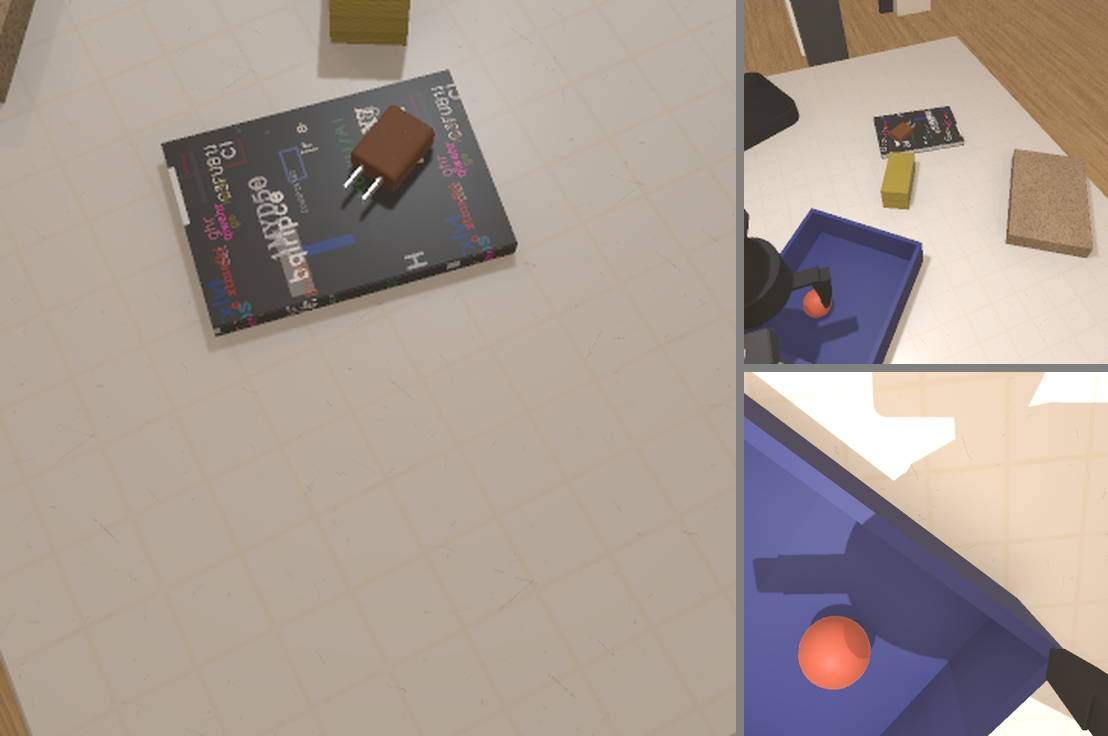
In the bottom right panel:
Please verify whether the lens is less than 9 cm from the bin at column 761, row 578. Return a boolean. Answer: false
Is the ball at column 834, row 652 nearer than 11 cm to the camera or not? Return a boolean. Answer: false
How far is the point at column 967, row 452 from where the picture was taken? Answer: 17.5 cm
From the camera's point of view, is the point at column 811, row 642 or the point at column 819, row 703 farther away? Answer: the point at column 819, row 703
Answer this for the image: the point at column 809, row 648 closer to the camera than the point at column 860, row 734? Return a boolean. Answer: true
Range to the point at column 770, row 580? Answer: 18.0 cm
